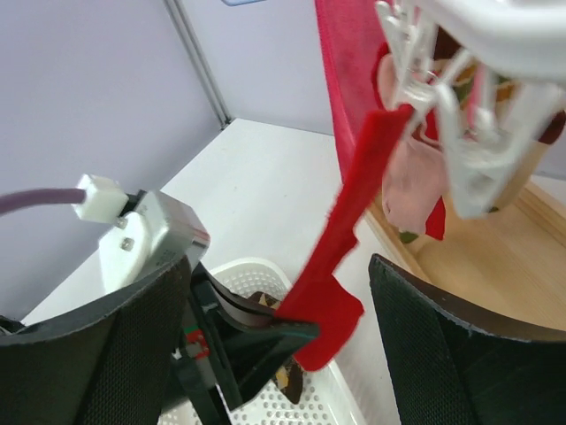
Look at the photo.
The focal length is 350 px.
* **pixel (252, 189) camera depth:** 76.4 cm.
* **pixel (16, 34) camera depth:** 61.0 cm.
* **pixel (368, 105) camera depth:** 48.3 cm.
* **pixel (265, 37) camera depth:** 74.1 cm.
* **pixel (340, 219) camera depth:** 18.6 cm.
* **pixel (375, 184) camera depth:** 17.6 cm.
